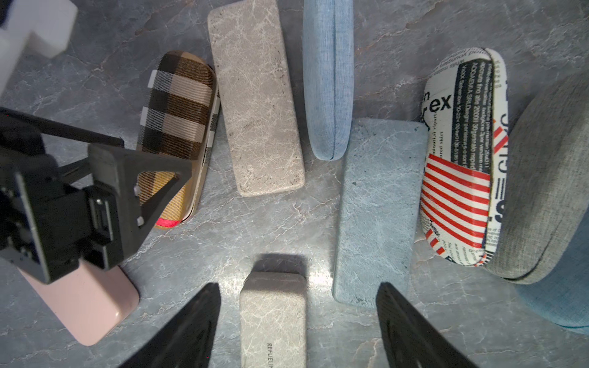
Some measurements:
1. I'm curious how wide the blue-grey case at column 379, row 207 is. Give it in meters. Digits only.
0.067
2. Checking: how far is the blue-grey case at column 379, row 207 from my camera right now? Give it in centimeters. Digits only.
18.4
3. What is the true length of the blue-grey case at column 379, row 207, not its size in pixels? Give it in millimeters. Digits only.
160
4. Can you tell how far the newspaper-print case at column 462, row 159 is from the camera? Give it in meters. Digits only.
0.158
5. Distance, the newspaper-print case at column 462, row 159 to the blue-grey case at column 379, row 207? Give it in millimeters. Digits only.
70
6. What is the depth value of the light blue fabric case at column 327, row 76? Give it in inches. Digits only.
6.1
